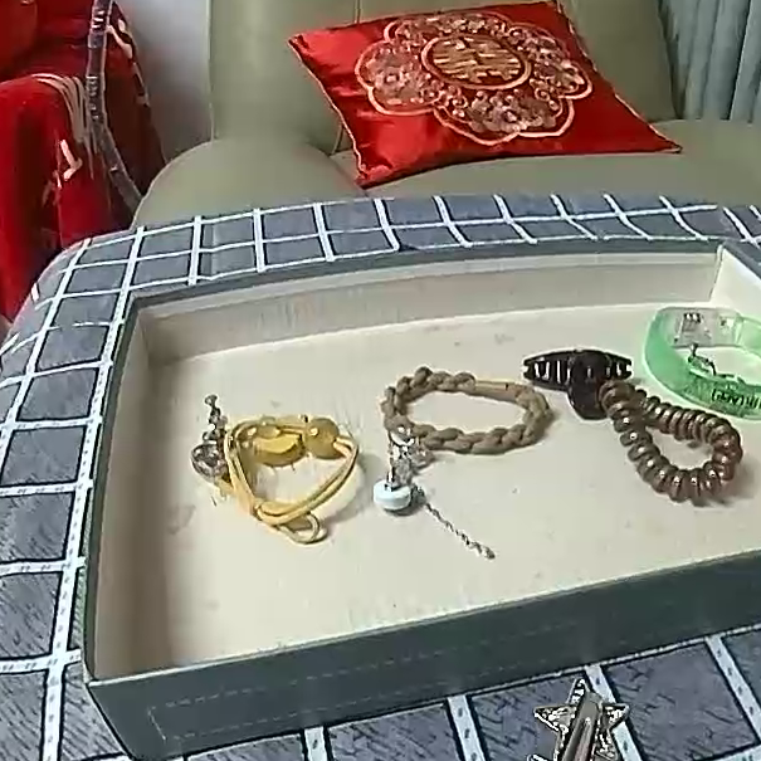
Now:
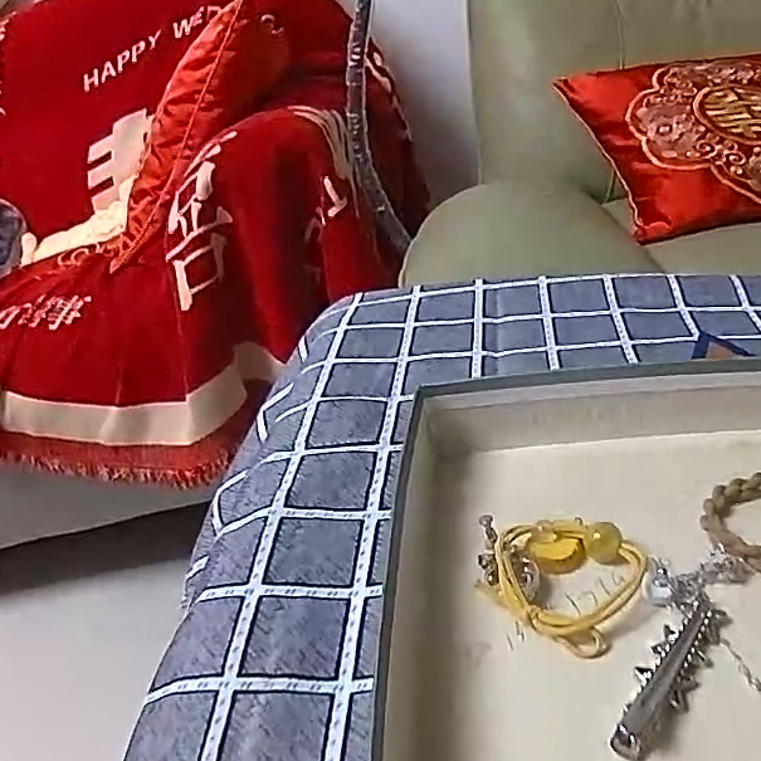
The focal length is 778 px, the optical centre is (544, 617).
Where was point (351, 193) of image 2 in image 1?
[87, 155]
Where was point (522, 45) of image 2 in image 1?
[261, 4]
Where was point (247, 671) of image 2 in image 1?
out of view
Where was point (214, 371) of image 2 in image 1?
out of view
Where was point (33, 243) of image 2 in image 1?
out of view
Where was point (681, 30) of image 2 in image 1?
out of view
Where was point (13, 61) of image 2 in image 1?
out of view
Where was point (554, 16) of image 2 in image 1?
out of view
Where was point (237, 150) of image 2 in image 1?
out of view
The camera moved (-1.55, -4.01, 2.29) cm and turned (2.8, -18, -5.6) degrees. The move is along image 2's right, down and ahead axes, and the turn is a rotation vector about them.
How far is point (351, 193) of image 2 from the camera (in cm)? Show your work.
In image 1: (87, 155)
Lens distortion: too large to triangulate
Depth ≈ 74.2 cm
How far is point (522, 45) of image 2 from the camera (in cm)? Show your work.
In image 1: (261, 4)
Lens distortion: too large to triangulate
Depth ≈ 93.4 cm
